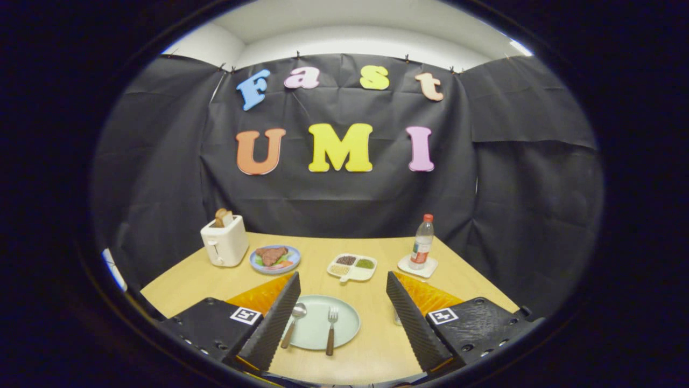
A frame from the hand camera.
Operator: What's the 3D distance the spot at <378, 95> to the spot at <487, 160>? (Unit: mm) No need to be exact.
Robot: Measured point to point, the spot at <378, 95> and the spot at <487, 160> are 809 mm apart.
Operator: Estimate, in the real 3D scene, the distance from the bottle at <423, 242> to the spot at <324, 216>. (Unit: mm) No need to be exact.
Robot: As the crow flies, the bottle at <423, 242> to the spot at <324, 216> is 589 mm.
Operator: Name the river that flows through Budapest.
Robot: The Danube
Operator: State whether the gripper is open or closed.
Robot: The gripper is open.
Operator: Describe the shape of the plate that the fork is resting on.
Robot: The plate is round.
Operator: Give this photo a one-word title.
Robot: Mealtime
